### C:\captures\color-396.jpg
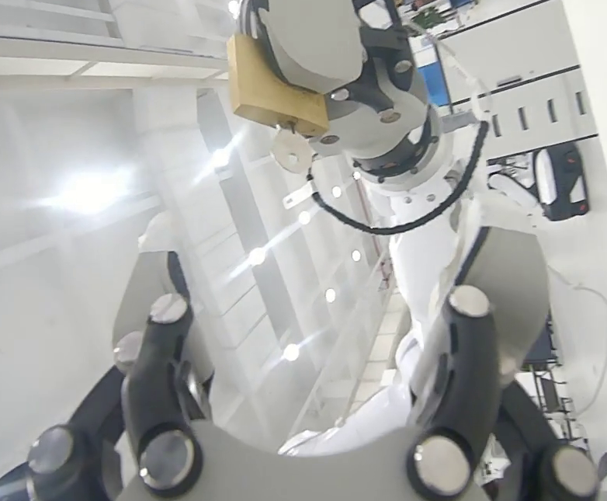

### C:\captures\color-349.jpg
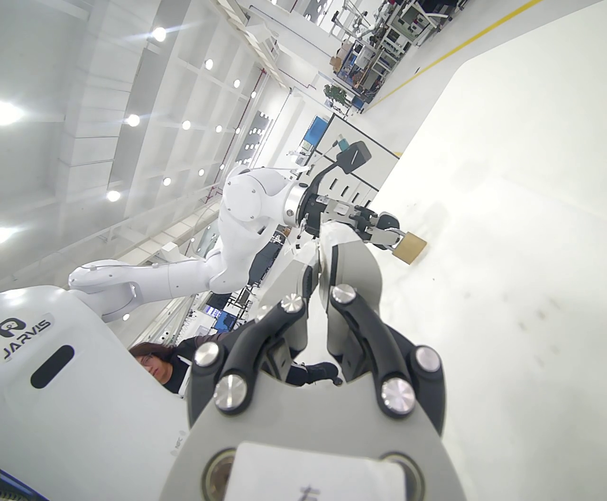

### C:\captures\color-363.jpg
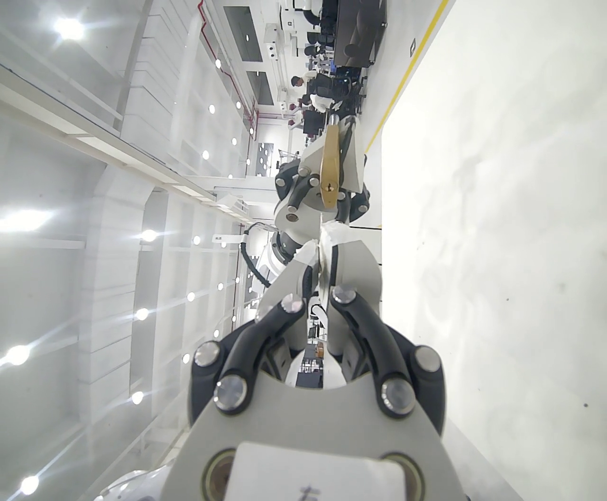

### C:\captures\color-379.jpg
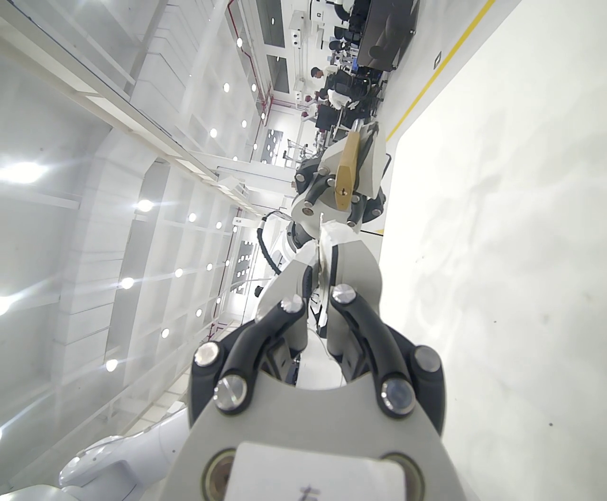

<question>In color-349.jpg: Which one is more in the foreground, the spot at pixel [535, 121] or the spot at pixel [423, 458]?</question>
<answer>the spot at pixel [423, 458]</answer>
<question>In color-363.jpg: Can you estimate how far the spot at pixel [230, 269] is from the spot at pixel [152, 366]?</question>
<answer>2.77 metres</answer>
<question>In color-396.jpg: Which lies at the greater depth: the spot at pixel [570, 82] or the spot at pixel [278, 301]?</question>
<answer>the spot at pixel [278, 301]</answer>
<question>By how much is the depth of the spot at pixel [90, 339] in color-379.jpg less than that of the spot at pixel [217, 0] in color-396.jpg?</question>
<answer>1.52 metres</answer>
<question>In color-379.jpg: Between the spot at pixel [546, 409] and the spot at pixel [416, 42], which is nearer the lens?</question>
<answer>the spot at pixel [546, 409]</answer>
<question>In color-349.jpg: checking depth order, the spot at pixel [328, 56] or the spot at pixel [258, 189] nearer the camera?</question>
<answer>the spot at pixel [258, 189]</answer>
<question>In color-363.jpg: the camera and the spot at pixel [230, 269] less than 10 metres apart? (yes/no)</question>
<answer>yes</answer>
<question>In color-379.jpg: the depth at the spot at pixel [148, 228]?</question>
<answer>3.51 metres</answer>
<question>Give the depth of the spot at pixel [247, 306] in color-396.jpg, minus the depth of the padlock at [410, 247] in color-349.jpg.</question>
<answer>3.91 metres</answer>
